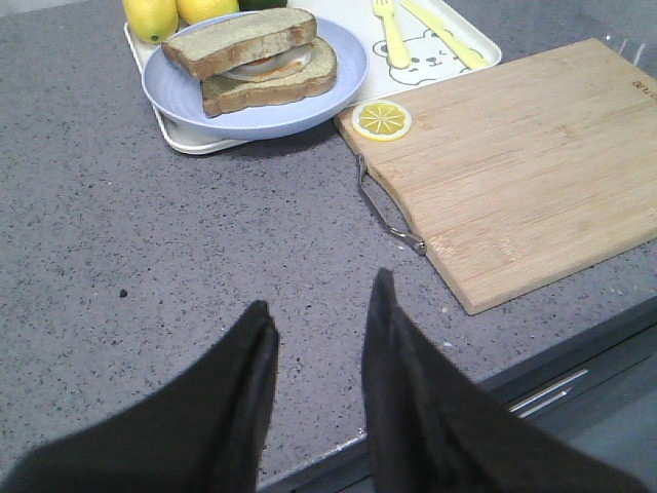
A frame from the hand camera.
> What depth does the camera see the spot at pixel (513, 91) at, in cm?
Maybe 51.2 centimetres.
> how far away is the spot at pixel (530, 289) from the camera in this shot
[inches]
Its depth is about 14.7 inches.
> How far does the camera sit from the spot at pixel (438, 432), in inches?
Approximately 3.0 inches.
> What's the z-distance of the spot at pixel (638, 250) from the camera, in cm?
It's about 40.6 centimetres away.
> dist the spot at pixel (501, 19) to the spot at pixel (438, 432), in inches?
Straight line: 26.1 inches.
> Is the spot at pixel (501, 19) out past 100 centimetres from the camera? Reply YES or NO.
NO
